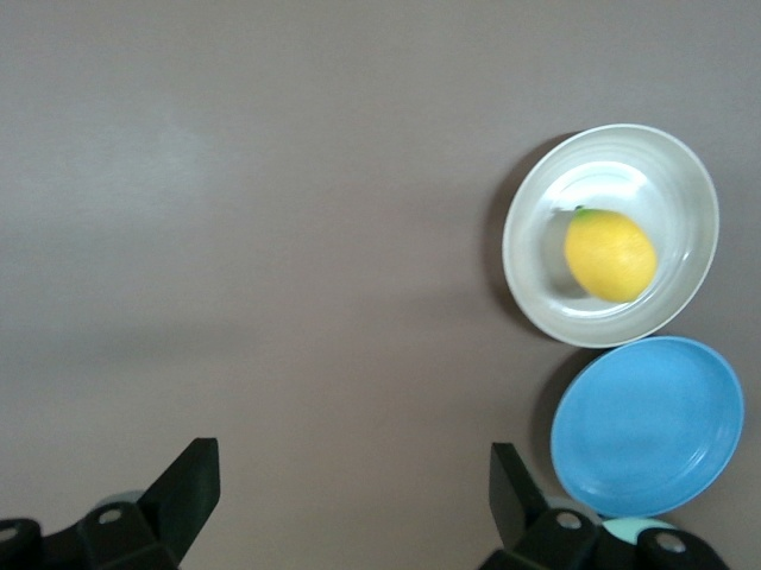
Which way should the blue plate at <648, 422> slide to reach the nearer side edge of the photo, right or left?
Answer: right
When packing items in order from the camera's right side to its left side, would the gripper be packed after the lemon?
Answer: yes
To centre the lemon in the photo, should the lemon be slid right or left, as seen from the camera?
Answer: left
